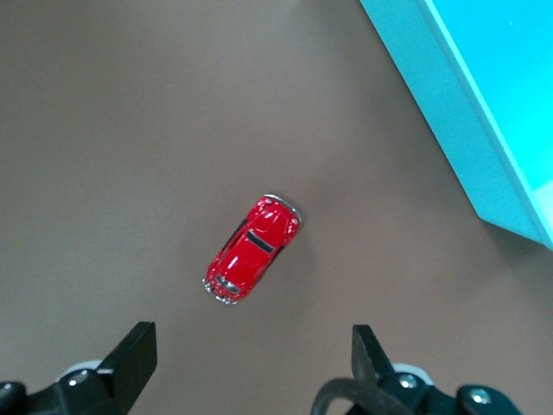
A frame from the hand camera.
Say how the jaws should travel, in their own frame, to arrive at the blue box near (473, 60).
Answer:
right 18.7 cm, up 17.7 cm, forward 15.3 cm
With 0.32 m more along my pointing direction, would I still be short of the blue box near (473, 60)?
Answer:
no
